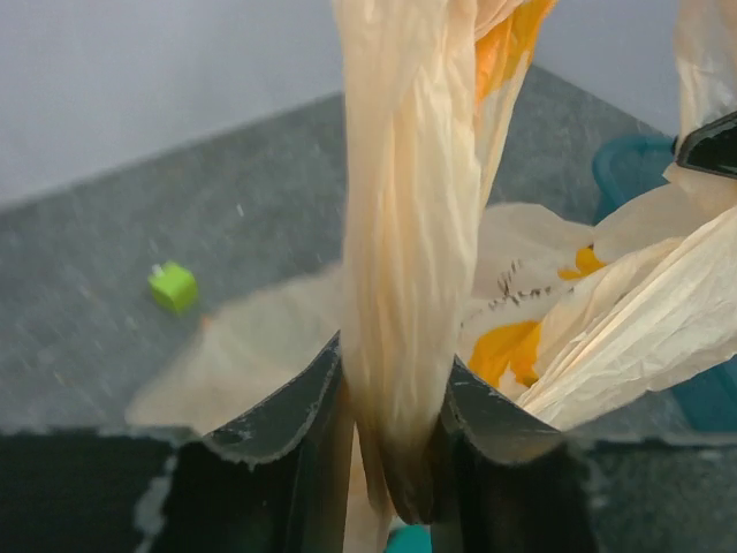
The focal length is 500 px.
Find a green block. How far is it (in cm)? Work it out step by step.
Location: (172, 279)
Edge pixels: (152, 274), (195, 300)
Apparent span = √((195 - 152)² + (300 - 274)²) = 50 px
Actual span ≈ 3.8 cm
Depth = focal length · actual span / apparent span = 500 · 3.8 / 50 = 38.0 cm
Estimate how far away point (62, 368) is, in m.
0.353
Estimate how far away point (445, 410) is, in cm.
9.3
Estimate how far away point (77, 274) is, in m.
0.408
